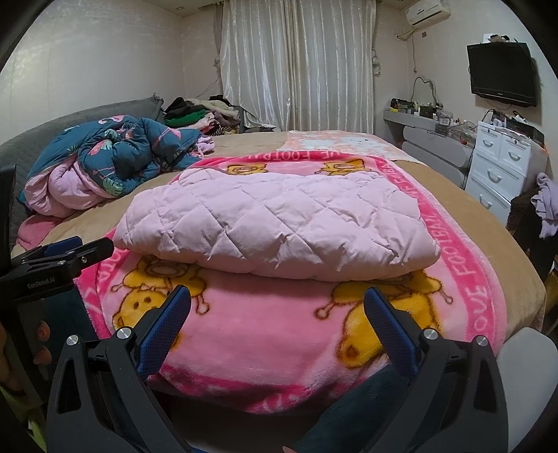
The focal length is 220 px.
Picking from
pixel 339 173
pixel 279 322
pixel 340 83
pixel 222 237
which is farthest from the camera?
pixel 340 83

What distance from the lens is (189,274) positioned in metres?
0.354

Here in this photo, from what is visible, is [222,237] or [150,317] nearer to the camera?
[150,317]

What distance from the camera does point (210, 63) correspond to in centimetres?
231.6

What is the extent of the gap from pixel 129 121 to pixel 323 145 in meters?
1.209

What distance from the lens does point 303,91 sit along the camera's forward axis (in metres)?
2.441

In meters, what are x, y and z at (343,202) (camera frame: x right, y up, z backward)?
(0.112, 0.044, -0.348)

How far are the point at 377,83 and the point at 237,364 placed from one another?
11.057 ft

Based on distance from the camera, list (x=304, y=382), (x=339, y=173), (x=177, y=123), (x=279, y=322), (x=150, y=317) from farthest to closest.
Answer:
(x=177, y=123) > (x=339, y=173) > (x=279, y=322) > (x=304, y=382) > (x=150, y=317)

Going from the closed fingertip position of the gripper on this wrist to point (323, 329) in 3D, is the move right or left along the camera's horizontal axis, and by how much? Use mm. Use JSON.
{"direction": "right", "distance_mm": 60}

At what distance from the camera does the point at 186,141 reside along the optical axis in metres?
1.040

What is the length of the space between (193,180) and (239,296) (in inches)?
12.66

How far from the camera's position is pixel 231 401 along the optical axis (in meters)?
0.222

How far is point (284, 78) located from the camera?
233.3cm

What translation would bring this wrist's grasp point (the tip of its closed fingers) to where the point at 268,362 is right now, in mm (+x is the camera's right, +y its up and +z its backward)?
(-13, -135, -106)

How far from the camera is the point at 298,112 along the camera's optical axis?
2.599m

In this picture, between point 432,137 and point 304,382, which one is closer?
point 304,382

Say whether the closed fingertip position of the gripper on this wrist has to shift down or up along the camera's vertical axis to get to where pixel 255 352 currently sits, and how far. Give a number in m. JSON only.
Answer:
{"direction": "down", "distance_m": 0.125}

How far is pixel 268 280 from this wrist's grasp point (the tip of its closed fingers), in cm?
21.0

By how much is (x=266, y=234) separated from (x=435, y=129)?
99.10 inches

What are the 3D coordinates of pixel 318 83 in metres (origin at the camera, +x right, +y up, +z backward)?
(0.565, 1.966, -2.370)

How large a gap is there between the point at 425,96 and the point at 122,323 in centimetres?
328.0

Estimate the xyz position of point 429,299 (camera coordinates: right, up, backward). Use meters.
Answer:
(0.231, -0.108, -0.251)

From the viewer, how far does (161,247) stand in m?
0.327

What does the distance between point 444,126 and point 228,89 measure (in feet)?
9.001

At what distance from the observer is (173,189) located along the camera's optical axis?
1.438 ft

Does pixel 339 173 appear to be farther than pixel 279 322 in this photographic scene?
Yes
